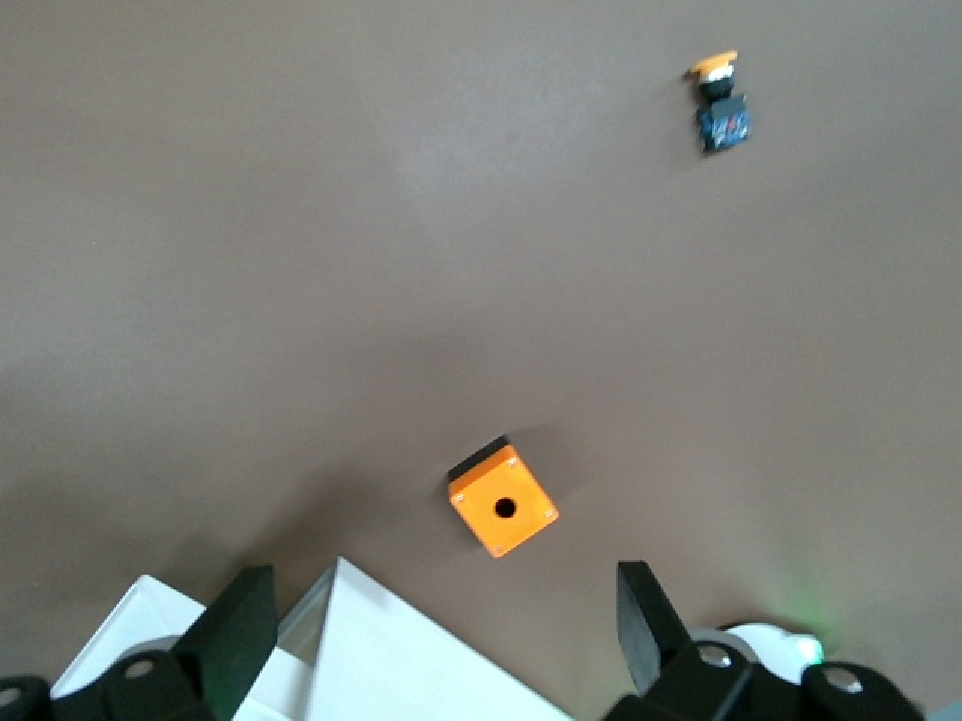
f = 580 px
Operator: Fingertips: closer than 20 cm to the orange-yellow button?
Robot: Nope
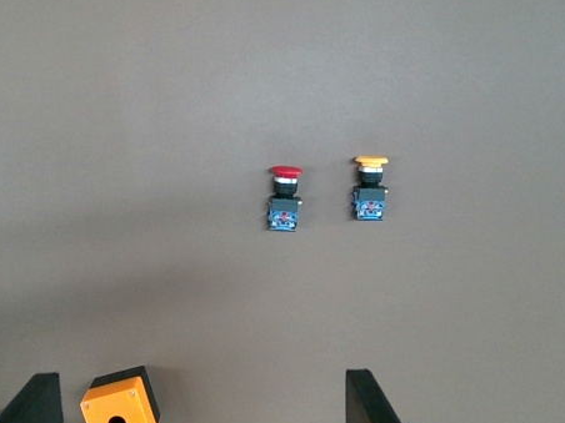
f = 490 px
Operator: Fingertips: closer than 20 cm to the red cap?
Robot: Nope
